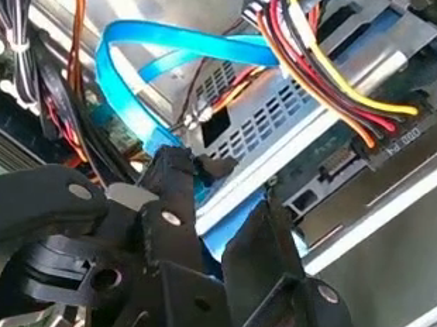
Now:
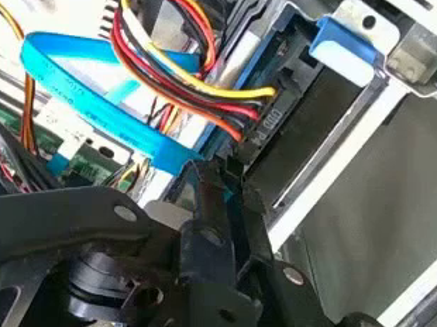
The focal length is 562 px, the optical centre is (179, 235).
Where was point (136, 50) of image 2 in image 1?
[295, 44]
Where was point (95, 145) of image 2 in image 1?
hidden
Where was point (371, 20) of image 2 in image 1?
out of view
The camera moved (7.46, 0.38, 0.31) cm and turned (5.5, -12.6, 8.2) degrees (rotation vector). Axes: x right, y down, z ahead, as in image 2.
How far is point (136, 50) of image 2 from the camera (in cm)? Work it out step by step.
Same point in image 1: (295, 44)
Lens distortion: small
With the camera's turn undone = (295, 44) rotated by (-5.5, 12.6, -8.2) degrees = (399, 68)
Parallax in x = 399 - 136 = 263 px
Pixels from centre = 399 - 179 = 220 px
Depth = (focal length · move right - pixels from centre · move ahead) / parallax = (562 · 7.46 - 220 · 0.31) / 263 = (4192.52 - 68.2) / 263 = 4124.32 / 263 = 15.7 cm
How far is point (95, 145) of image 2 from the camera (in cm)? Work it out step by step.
Same point in image 1: hidden, so can't triangulate
Depth ≈ 31.6 cm
